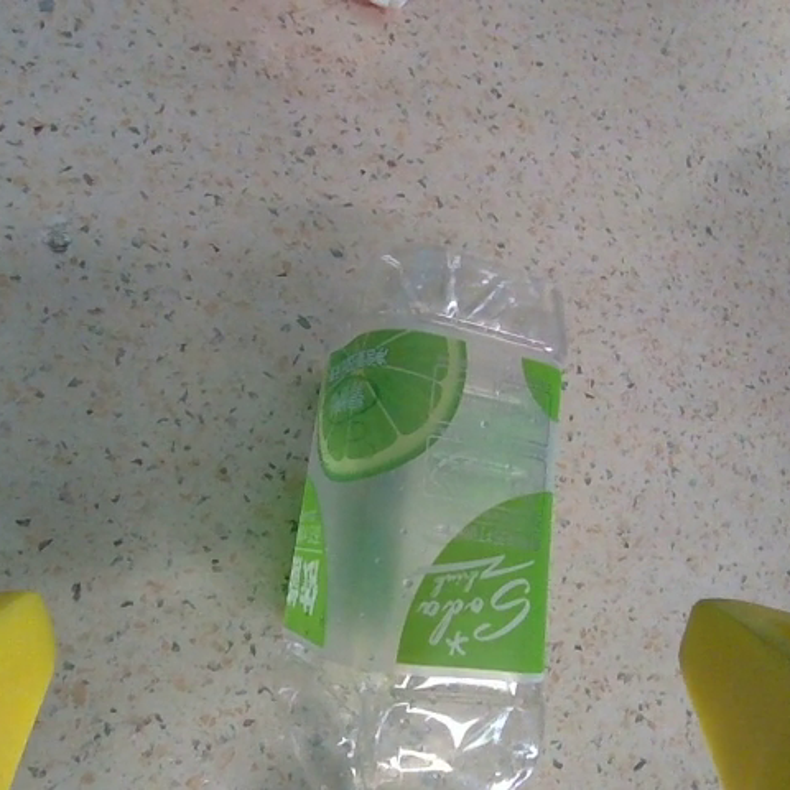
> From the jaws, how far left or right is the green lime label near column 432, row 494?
Right 14 millimetres.
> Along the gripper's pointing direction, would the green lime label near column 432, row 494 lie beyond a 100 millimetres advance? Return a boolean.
False
